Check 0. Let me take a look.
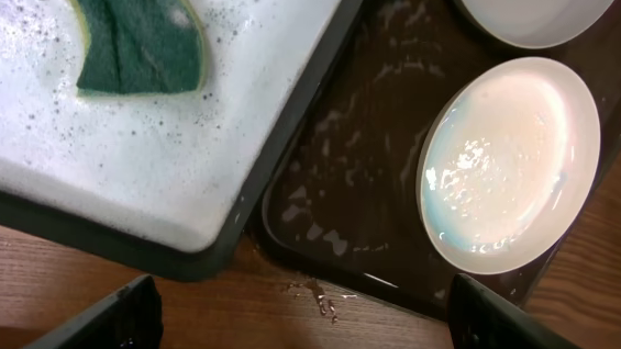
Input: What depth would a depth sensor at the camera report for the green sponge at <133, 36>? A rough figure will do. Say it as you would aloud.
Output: one hundred eighty-one millimetres
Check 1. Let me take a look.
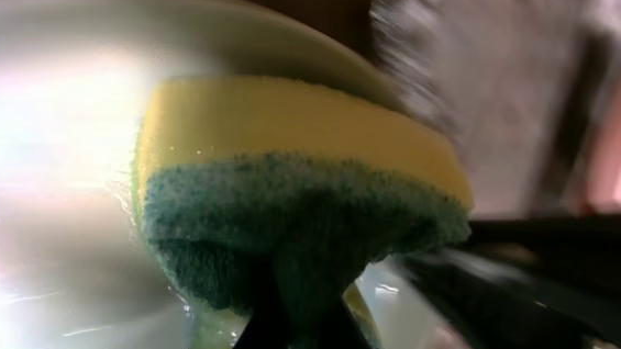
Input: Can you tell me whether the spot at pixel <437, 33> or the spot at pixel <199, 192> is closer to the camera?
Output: the spot at pixel <199, 192>
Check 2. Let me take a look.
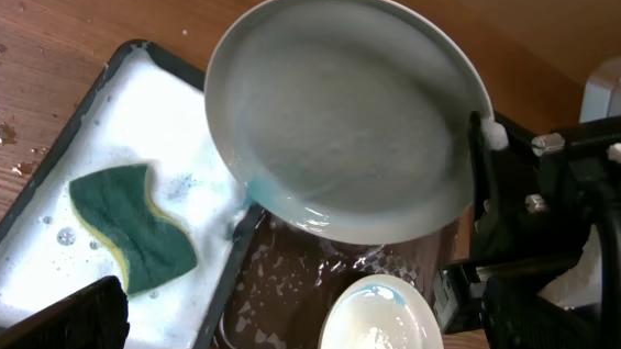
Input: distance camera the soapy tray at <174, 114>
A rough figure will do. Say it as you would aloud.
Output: three hundred fifty-six millimetres
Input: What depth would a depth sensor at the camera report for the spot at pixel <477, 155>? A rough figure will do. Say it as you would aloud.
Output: one hundred seventy-seven millimetres
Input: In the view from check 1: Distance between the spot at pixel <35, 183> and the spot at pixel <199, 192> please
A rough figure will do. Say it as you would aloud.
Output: thirty-two millimetres
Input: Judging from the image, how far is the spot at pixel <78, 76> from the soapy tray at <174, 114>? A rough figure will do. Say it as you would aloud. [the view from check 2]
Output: ninety-three millimetres
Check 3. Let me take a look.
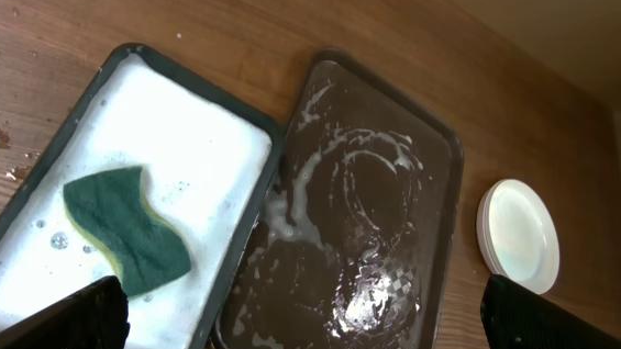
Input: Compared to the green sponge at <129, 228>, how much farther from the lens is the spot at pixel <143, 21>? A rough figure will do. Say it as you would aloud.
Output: seventy-five millimetres
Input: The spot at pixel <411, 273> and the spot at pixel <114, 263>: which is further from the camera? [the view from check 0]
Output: the spot at pixel <411, 273>
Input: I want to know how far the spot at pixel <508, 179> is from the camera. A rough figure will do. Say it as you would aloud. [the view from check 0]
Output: three hundred nineteen millimetres
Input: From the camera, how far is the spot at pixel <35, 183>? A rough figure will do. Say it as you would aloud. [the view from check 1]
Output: seventy millimetres
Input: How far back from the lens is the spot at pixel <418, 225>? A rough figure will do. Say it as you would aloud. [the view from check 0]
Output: three hundred three millimetres
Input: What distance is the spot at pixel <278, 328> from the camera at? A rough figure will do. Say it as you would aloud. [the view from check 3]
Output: three hundred seventy-seven millimetres
